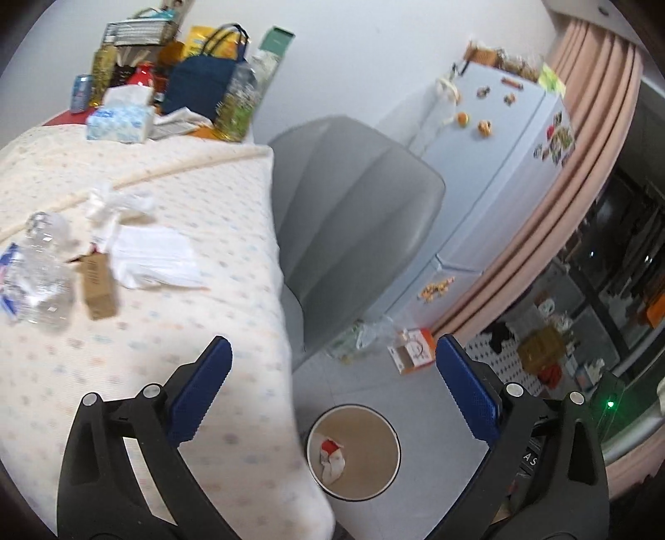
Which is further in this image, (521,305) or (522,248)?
(521,305)

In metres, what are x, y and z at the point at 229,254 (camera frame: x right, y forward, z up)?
(-0.115, 0.269, 0.013)

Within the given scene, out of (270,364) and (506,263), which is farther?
(506,263)

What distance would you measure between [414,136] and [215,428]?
1.265 metres

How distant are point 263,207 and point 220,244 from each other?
0.125m

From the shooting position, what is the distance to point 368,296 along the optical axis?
0.483 m

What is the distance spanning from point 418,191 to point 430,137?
62.4 cm

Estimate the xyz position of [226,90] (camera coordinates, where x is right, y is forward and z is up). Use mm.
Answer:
(-243, 451, 405)

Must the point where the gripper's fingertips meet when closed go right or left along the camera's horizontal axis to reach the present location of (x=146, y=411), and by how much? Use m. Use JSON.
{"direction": "left", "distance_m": 0.054}

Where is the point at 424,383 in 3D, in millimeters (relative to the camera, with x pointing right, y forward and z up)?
(502, 1225, -636)

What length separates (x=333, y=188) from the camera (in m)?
0.610

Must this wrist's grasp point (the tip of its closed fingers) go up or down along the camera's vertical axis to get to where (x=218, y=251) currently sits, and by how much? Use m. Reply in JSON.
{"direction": "up", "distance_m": 0.051}

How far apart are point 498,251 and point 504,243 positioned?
0.053 m

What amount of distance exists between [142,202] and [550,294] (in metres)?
3.093

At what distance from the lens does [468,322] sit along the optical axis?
122.4 cm

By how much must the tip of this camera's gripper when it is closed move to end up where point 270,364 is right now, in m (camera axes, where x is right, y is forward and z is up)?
(-0.052, 0.071, -0.049)

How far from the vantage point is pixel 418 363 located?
1162 millimetres

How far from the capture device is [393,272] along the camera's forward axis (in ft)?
1.499

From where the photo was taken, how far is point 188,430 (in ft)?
0.198

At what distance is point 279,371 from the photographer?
20.3 cm

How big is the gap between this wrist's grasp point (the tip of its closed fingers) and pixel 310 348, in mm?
465

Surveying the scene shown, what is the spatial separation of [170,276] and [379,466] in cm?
63.6

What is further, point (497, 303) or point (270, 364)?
point (497, 303)

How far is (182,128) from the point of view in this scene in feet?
1.501

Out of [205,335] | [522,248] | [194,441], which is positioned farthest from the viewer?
[522,248]

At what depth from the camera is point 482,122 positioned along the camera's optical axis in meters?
0.738

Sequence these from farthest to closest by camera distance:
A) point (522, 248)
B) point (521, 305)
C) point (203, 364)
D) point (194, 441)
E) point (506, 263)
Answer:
point (521, 305)
point (506, 263)
point (522, 248)
point (194, 441)
point (203, 364)
